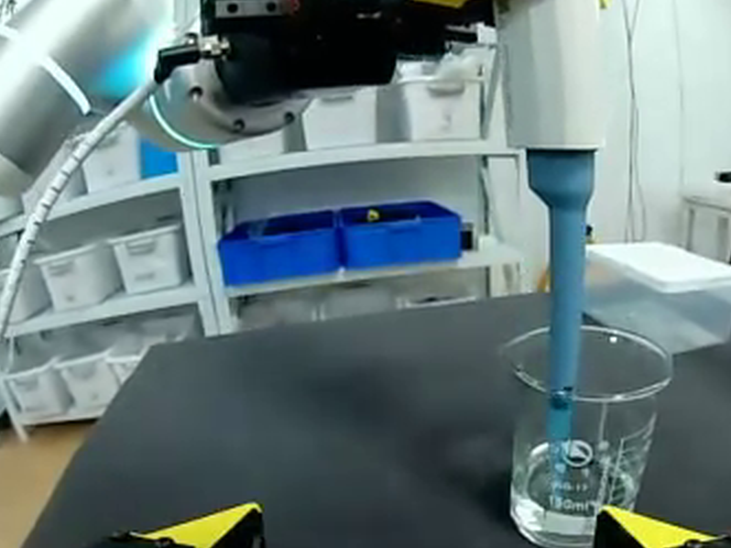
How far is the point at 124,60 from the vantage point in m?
0.267

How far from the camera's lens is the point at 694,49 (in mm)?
2005

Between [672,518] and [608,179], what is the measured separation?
91.60 inches

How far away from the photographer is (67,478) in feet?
0.787

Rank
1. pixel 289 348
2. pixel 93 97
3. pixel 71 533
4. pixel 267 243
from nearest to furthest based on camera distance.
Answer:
pixel 71 533 → pixel 93 97 → pixel 289 348 → pixel 267 243

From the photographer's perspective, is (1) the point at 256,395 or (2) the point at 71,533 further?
(1) the point at 256,395

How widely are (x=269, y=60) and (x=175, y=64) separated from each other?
5.1 centimetres

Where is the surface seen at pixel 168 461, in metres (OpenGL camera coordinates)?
(-0.128, -0.111, -0.257)

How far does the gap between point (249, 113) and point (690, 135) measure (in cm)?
275.7

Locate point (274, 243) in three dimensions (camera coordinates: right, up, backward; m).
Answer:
(-0.307, 0.108, -1.544)

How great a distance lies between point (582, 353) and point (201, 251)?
157.6 centimetres

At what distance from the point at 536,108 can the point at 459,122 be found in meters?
1.533

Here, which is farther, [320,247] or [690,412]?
[320,247]

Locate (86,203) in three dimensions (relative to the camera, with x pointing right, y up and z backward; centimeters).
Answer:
(-104.2, 29.9, -150.3)

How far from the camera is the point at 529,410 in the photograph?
0.154 metres

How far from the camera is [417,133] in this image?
1562mm

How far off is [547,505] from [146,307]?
1723 mm

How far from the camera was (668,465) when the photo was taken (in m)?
0.191

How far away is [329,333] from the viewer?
17.43 inches

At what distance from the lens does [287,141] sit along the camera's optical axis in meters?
1.634

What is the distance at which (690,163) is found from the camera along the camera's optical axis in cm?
216.0

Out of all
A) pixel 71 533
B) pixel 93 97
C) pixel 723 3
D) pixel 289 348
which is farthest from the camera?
pixel 723 3
